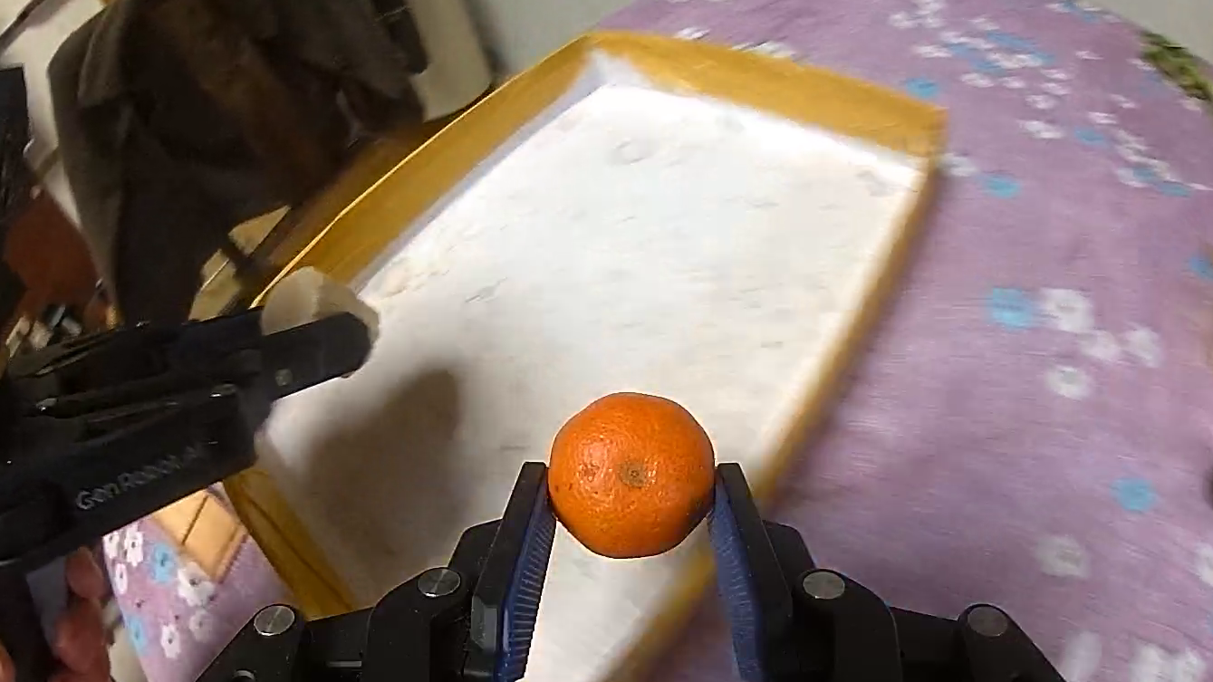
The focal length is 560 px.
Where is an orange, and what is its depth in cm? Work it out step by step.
Pixel: (632, 464)
Endpoints: (548, 475), (714, 475)
Size in the image = 714 - 548 = 166 px
Actual size: about 3.3 cm
Distance from the camera = focal length * actual size / size in the image = 560 * 3.3 / 166 = 11.1 cm
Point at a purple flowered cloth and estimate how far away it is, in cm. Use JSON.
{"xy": [1025, 435], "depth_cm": 16.4}
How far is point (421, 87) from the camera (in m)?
1.67
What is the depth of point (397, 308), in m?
0.26
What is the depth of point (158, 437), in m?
0.08
